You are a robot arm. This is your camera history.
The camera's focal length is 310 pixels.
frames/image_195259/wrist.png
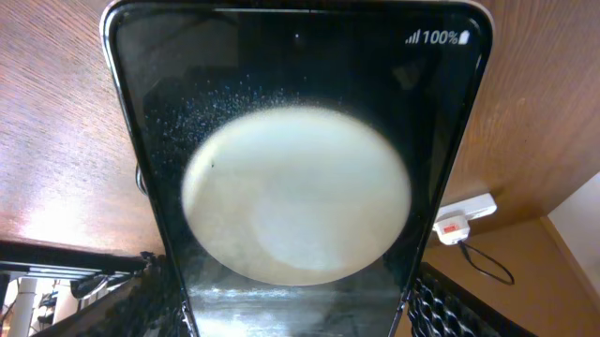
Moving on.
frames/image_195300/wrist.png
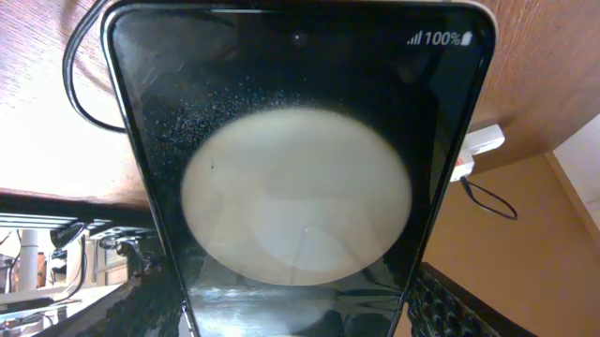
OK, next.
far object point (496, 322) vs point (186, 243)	point (186, 243)
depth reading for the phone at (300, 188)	7.5cm
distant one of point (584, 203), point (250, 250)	point (584, 203)
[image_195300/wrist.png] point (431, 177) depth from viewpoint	7.4cm
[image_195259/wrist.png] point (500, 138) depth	34.9cm
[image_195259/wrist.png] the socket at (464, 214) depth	51.7cm
